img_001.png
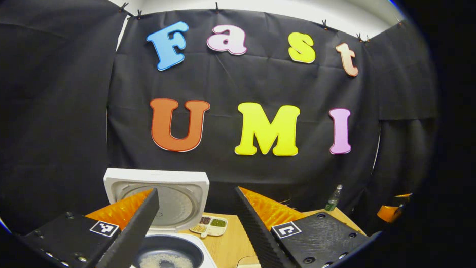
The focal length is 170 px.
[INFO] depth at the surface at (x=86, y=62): 43.8 cm
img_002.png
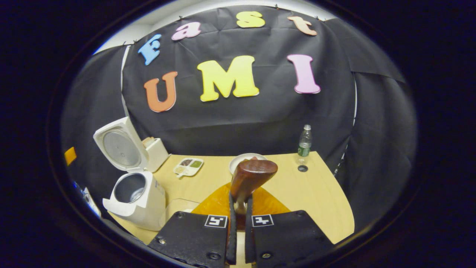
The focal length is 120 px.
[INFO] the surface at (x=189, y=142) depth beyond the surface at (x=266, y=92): 15.1 cm
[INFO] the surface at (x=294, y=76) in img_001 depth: 79.2 cm
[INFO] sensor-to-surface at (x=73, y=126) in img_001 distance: 44.3 cm
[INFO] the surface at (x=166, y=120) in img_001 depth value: 74.9 cm
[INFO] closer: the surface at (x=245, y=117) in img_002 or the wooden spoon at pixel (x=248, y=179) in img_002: The wooden spoon at pixel (x=248, y=179) in img_002
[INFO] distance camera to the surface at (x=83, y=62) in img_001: 42.4 cm
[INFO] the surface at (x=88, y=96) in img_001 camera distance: 50.3 cm
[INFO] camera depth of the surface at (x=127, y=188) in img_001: 24.7 cm
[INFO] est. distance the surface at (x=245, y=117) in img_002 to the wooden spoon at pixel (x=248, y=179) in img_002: 65.4 cm
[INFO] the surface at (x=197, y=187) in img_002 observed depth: 47.1 cm
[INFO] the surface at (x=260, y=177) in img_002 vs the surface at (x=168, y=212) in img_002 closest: The surface at (x=260, y=177) in img_002
